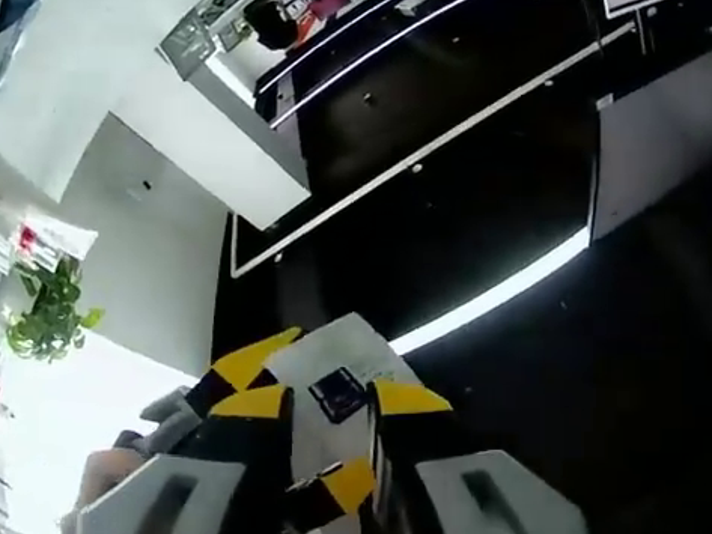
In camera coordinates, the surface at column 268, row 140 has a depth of 296.7 centimeters.
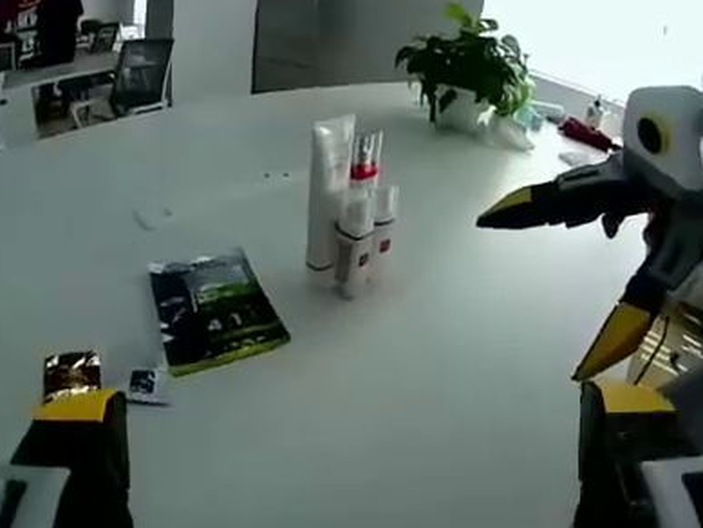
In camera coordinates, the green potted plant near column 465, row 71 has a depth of 90.5 centimeters.
